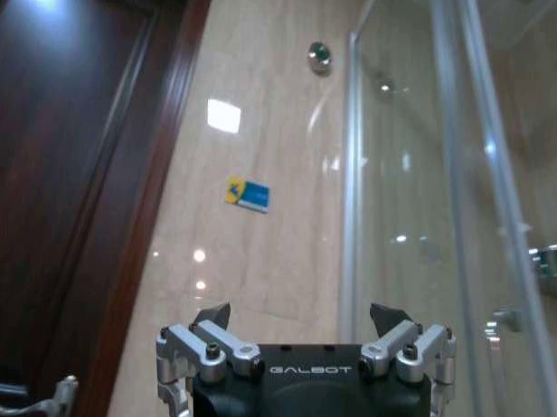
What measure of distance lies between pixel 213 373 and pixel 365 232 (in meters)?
0.779

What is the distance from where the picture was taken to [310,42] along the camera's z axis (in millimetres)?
1094

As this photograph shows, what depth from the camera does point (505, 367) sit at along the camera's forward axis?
14.25 inches

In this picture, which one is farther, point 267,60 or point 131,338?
point 267,60

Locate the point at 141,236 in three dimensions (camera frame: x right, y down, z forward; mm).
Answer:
(-326, 51, 712)

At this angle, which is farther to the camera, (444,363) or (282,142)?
(282,142)

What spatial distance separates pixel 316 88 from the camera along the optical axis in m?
1.031

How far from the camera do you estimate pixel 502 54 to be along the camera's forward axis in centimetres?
142.8

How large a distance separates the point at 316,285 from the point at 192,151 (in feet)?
1.455

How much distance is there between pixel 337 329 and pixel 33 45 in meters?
1.113

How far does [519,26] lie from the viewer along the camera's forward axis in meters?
1.344

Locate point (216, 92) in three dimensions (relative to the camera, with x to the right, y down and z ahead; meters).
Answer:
(-0.190, -0.268, 0.921)

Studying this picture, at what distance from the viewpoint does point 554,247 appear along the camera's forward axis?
3.142 ft

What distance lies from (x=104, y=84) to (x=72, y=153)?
20.5cm

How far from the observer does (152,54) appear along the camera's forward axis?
103.2 cm

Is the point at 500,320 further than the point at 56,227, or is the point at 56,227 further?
the point at 56,227

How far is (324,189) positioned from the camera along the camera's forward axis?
906 mm

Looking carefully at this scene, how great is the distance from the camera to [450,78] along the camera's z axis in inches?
22.27

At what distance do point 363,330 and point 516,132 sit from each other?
108.3cm

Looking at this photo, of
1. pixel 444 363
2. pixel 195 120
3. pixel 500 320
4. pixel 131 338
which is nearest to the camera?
pixel 444 363

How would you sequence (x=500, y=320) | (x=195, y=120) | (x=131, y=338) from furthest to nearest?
(x=195, y=120), (x=131, y=338), (x=500, y=320)

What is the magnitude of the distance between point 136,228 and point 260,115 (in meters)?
0.440

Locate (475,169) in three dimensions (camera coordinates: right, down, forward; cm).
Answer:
(32.7, -4.9, 48.2)
